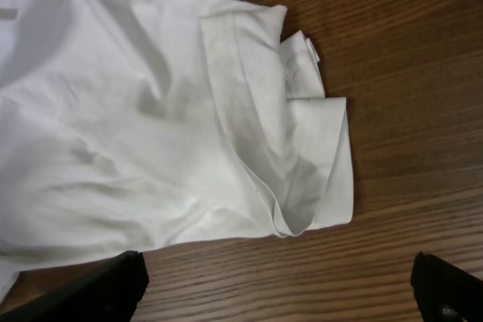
Is the fingertip distance to the white cloth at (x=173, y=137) shorter than 0.1 meters? Reply YES or NO.
NO

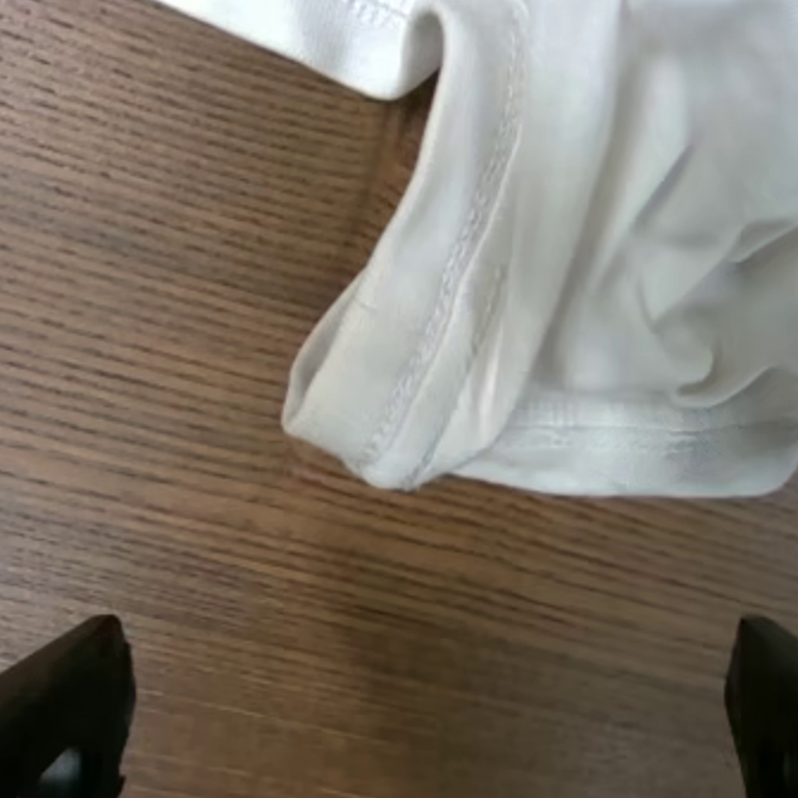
Is the fingertip distance to the white cloth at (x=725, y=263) shorter than 0.2 meters? Reply YES or NO.
YES

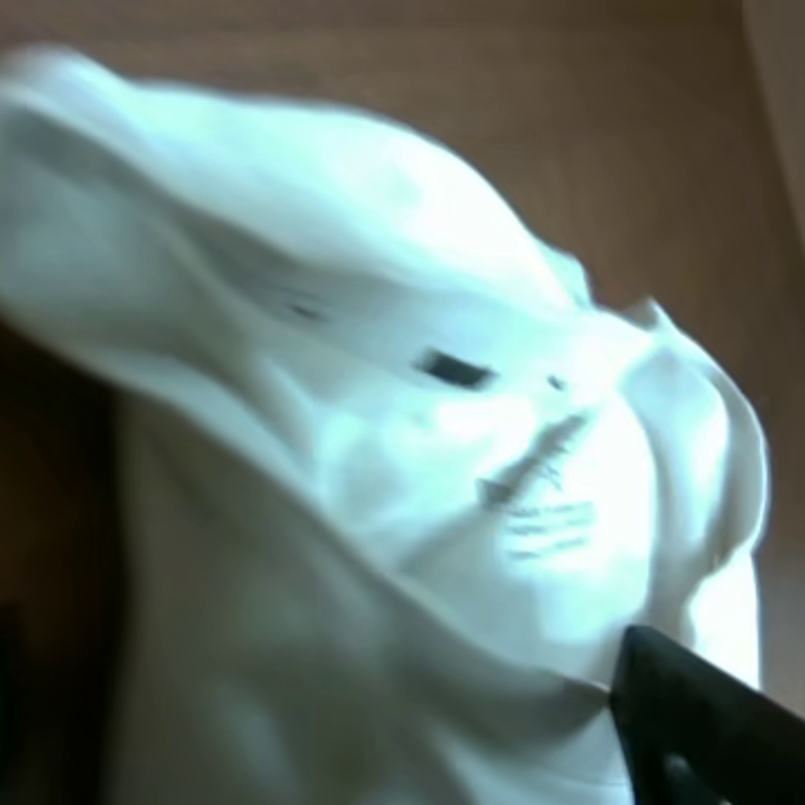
Is the fingertip distance to the white cloth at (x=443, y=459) shorter than 0.02 meters? Reply YES or NO.
NO

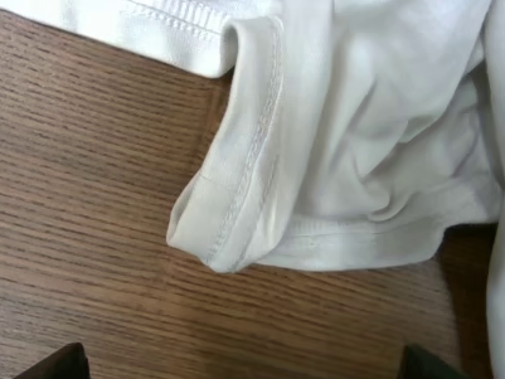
Is the fingertip distance to the white cloth at (x=354, y=161) shorter than 0.062 meters? Reply YES or NO.
NO

